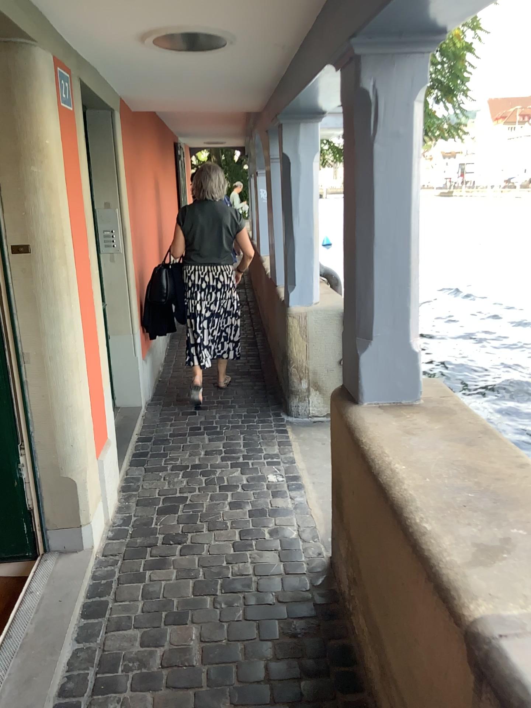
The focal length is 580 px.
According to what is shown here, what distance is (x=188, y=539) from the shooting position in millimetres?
2535

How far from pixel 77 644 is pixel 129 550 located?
0.54 metres

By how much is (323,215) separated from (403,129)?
1.82 metres

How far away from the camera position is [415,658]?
1252 mm

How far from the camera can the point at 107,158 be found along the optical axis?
11.5 ft

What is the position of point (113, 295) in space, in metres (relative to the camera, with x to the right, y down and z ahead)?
(-0.97, -0.32, 3.74)

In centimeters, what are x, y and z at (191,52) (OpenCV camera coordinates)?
(-31, -125, 247)

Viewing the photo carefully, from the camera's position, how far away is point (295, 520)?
2.69 metres

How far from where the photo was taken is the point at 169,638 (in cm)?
196

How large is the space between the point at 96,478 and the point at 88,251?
977 mm

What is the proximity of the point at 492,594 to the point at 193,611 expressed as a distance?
135cm

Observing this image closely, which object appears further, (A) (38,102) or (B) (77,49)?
(B) (77,49)

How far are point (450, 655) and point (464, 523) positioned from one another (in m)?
0.30

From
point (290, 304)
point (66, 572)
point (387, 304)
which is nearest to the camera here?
point (387, 304)

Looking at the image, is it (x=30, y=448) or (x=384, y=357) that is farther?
(x=30, y=448)

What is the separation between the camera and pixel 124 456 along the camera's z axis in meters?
3.34

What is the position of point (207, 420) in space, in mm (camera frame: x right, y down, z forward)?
(-379, 494, 3875)

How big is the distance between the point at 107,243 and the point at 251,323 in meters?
1.30

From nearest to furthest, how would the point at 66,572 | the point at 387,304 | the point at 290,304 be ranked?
the point at 387,304
the point at 66,572
the point at 290,304

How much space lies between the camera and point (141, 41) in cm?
228

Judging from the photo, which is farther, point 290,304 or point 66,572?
point 290,304

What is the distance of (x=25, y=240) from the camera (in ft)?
6.99

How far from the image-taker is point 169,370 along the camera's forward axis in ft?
15.1
